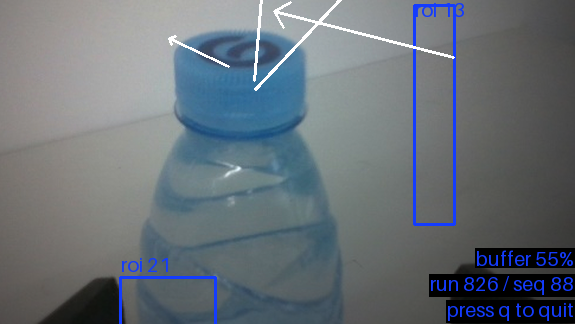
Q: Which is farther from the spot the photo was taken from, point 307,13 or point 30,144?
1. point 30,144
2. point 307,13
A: 2.
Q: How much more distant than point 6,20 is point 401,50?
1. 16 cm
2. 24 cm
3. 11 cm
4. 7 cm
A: 2.
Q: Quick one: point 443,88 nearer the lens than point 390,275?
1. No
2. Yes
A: 1.
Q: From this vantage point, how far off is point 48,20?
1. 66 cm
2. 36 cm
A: 2.
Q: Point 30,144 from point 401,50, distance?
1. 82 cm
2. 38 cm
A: 2.
